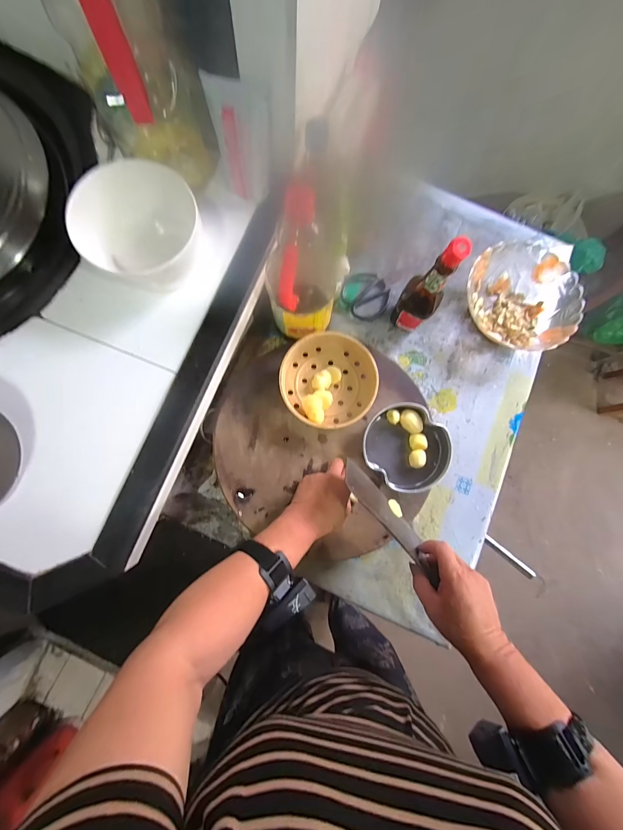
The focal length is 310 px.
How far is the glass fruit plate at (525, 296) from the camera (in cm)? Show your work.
Edges: (466, 295), (584, 295)
True size ≈ 23.3 cm
Size in the image = 584 - 466 = 118 px
Distance from the camera = focal length * true size / size in the image = 310 * 23.3 / 118 = 61.2 cm
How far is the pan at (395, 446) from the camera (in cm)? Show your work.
Edges: (406, 403), (406, 493)
True size ≈ 15.3 cm
Size in the image = 493 - 403 = 90 px
Distance from the camera = focal length * true size / size in the image = 310 * 15.3 / 90 = 52.7 cm
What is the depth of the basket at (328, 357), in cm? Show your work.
Edges: (278, 380), (379, 380)
True size ≈ 17.1 cm
Size in the image = 379 - 278 = 101 px
Distance from the camera = focal length * true size / size in the image = 310 * 17.1 / 101 = 52.5 cm
